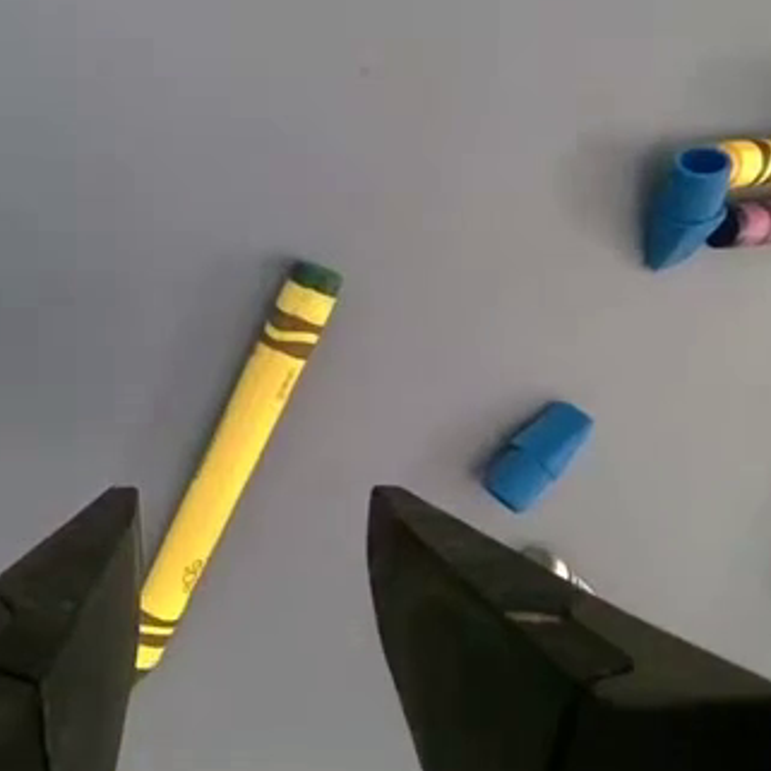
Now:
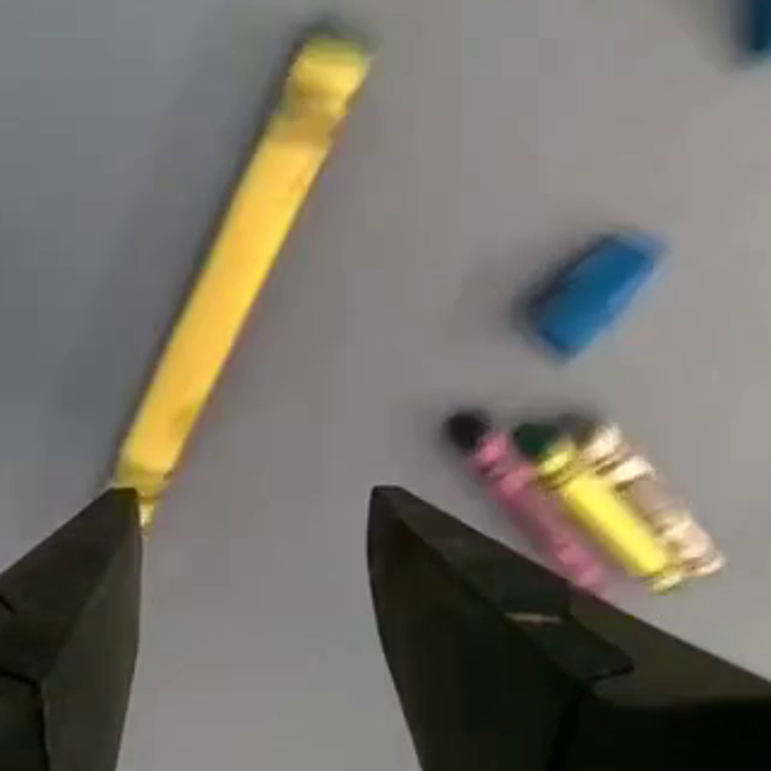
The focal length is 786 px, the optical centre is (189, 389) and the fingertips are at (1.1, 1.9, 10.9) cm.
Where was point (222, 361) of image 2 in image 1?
[225, 522]
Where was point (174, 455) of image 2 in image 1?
[182, 605]
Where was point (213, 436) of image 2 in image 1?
[218, 588]
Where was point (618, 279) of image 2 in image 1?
[557, 442]
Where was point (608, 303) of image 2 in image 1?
[549, 465]
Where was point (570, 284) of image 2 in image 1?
[515, 449]
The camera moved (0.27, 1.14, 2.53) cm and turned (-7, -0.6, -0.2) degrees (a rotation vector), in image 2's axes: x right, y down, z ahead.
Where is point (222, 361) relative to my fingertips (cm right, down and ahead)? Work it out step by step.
Same point in image 1: (225, 522)
Lens distortion: small
Corrected for the turn = (225, 522) rotated by (7, 0.6, 0.2) degrees = (232, 425)
Shift in y = 425 − 361 = 64 px
Pixels from centre = 425 − 389 = 36 px
Depth = (focal length × move down − pixels from centre × move ahead) ÷ shift = (786 × 1.14 − 36 × 2.53) ÷ 64 = (896.04 − 91.08) ÷ 64 = 804.96 ÷ 64 = 12.6 cm
Right of the camera = (x − centre x) × depth ÷ focal length = (222 − 189) × 12.6 ÷ 786 = 0.5 cm
Down from the camera = (y − centre y) × depth ÷ focal length = (361 − 389) × 12.6 ÷ 786 = -0.4 cm
From the fingertips = (right, down, depth) − fingertips = (0.5, -0.4, 12.6) − (1.1, 1.9, 10.9) = (-0.6, -2.3, 1.7) cm
Is that point where the fingertips would close? no
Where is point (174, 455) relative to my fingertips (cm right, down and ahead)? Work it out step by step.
Same point in image 1: (182, 605)
Lens distortion: small
Corrected for the turn = (182, 605) rotated by (7, 0.6, 0.2) degrees = (190, 505)
Shift in y = 505 − 455 = 50 px
Pixels from centre = 505 − 389 = 116 px
Depth = (focal length × move down − pixels from centre × move ahead) ÷ shift = (786 × 1.14 − 116 × 2.53) ÷ 50 = (896.04 − 293.48) ÷ 50 = 602.56 ÷ 50 = 12.1 cm
Right of the camera = (x − centre x) × depth ÷ focal length = (174 − 189) × 12.1 ÷ 786 = -0.2 cm
Down from the camera = (y − centre y) × depth ÷ focal length = (455 − 389) × 12.1 ÷ 786 = 1.0 cm
From the fingertips = (right, down, depth) − fingertips = (-0.2, 1.0, 12.1) − (1.1, 1.9, 10.9) = (-1.3, -0.9, 1.2) cm
Is that point where the fingertips would close? maybe
